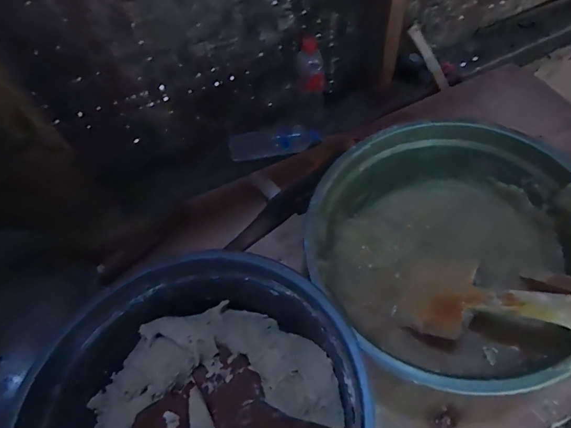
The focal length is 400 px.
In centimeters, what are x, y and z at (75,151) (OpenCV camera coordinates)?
(-43.6, -13.1, 87.3)

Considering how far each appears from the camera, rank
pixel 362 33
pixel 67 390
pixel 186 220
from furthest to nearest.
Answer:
pixel 362 33 > pixel 186 220 > pixel 67 390

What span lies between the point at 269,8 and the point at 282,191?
389mm

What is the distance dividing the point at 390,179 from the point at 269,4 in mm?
441

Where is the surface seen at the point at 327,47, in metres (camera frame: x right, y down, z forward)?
(0.102, -0.395, 0.947)

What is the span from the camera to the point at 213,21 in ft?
2.66

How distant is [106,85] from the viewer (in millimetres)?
826

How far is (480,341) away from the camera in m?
0.59

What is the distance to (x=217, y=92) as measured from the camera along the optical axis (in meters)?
0.95

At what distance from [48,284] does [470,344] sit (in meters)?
0.65

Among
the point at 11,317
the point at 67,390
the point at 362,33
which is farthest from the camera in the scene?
the point at 362,33

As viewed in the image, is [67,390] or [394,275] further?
[394,275]

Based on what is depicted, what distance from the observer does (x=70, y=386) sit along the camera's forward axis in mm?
562

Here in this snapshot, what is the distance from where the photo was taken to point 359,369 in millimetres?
474

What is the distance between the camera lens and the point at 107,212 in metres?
1.07

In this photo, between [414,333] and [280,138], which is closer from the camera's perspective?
[414,333]

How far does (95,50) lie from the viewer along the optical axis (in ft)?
2.48

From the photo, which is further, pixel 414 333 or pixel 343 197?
pixel 343 197

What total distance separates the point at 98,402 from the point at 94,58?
58.9 centimetres

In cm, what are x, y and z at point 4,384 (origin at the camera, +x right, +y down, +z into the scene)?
(-37.4, 22.9, 56.8)

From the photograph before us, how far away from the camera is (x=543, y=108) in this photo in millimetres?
872

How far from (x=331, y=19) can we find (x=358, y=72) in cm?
16.0

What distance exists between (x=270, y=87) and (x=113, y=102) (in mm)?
354
